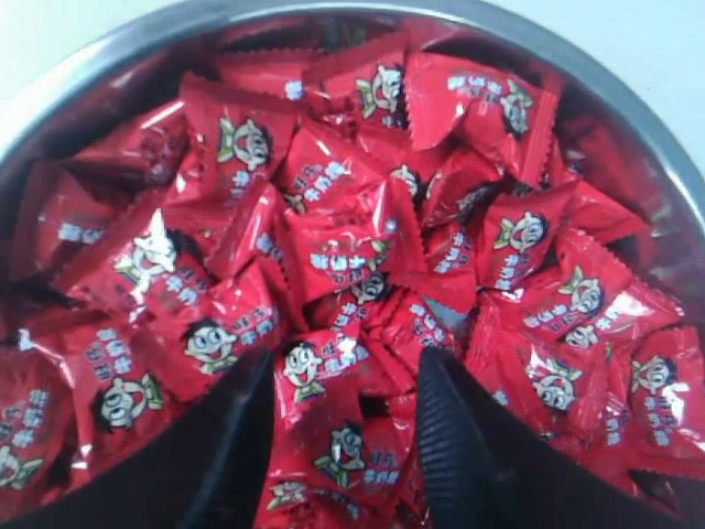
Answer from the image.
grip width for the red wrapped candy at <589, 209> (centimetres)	1.3
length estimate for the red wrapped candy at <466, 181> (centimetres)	2.3
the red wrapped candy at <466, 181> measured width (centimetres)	1.5
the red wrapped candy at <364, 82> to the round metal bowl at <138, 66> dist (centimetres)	5.7
